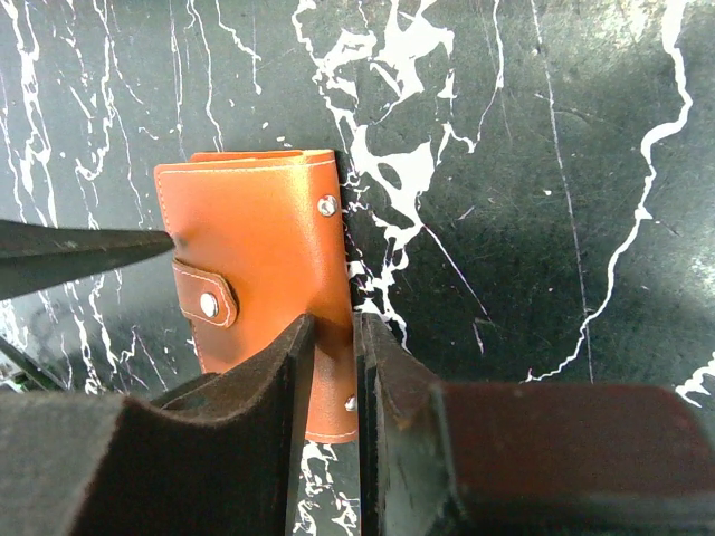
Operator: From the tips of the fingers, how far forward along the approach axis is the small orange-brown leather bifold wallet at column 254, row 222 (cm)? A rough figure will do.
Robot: That'd be 2 centimeters.
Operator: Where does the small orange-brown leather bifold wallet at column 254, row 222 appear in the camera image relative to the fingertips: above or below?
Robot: The small orange-brown leather bifold wallet at column 254, row 222 appears above the fingertips in the camera image.
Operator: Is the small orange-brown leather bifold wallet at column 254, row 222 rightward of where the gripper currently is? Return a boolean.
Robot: False
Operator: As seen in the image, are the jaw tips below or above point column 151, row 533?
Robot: The jaw tips appear above point column 151, row 533 in the image.
